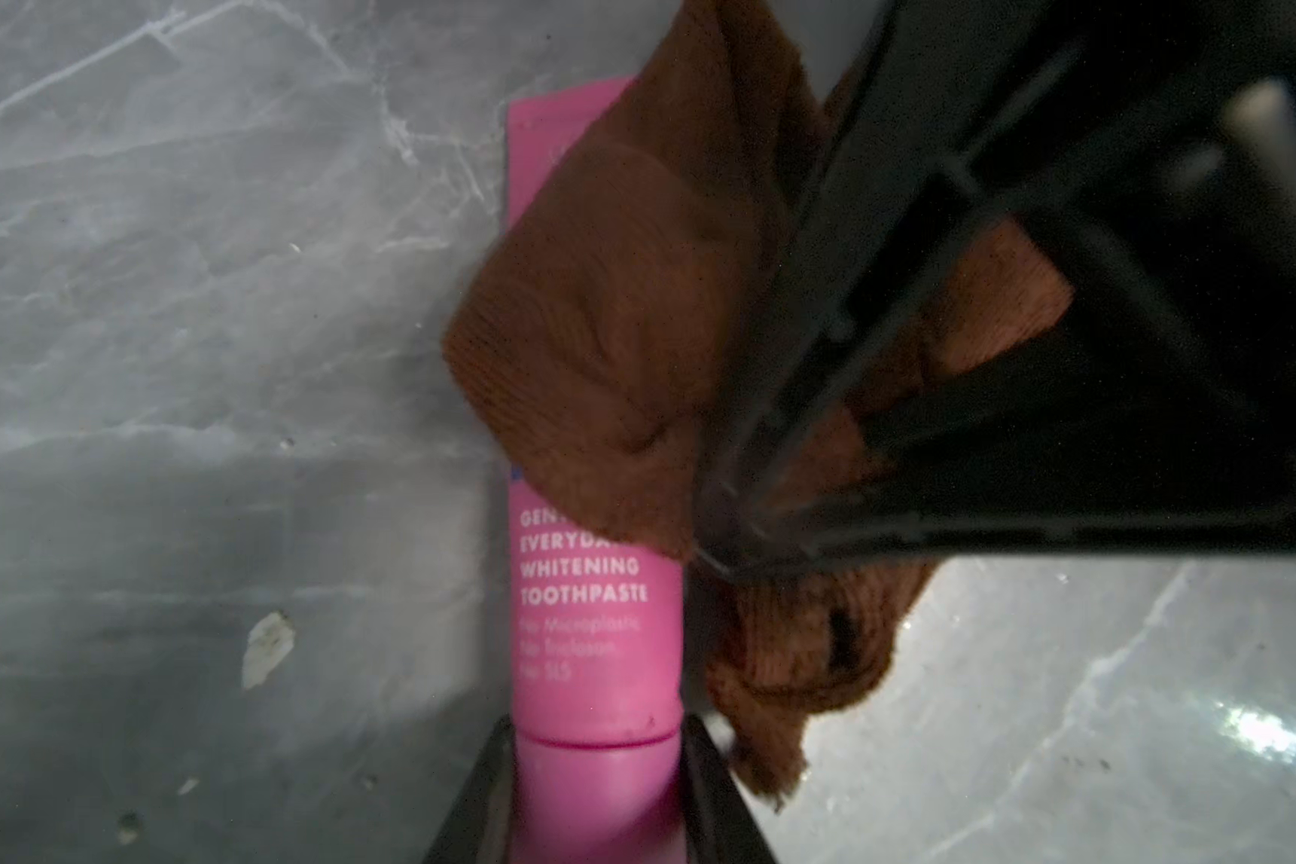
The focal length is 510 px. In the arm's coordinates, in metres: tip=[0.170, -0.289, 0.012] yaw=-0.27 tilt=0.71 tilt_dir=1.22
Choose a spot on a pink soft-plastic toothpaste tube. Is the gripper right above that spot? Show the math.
Pink soft-plastic toothpaste tube: pixel (587, 642)
Going straight down, the gripper lands at: (613, 739)
Gap right in the image ≈ -0.005 m
Gap up in the image ≈ 0.018 m
Image right, in the arm's axes = (cos(yaw), sin(yaw)) = (cos(-0.27), sin(-0.27)) = (0.964, -0.267)
Image up, in the arm's axes = (-sin(yaw), cos(yaw)) = (0.267, 0.964)
Move = gap right × image right + gap up × image up = -0.005 × (0.964, -0.267) + 0.018 × (0.267, 0.964) = (0.000, 0.019) m
New position = tip + move = (0.170, -0.289) + (0.000, 0.019) = (0.170, -0.270) m
Length of the move = √(0.000² + 0.019²) = 0.019 m
Lined up (within 0.02 m)? 0.019 < 0.02, so yes
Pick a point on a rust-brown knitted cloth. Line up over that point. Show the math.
Rust-brown knitted cloth: pixel (612, 328)
Going straight down, the gripper lands at: (613, 739)
Gap right in the image ≈ -0.001 m
Gap up in the image ≈ 0.065 m
Image right, in the arm's axes = (cos(yaw), sin(yaw)) = (cos(-0.27), sin(-0.27)) = (0.964, -0.267)
Image up, in the arm's axes = (-sin(yaw), cos(yaw)) = (0.267, 0.964)
Move = gap right × image right + gap up × image up = -0.001 × (0.964, -0.267) + 0.065 × (0.267, 0.964) = (0.016, 0.063) m
New position = tip + move = (0.170, -0.289) + (0.016, 0.063) = (0.186, -0.226) m
Length of the move = √(0.016² + 0.063²) = 0.065 m
Already lined up (within 0.02 m)? 0.065 ≥ 0.02, so no
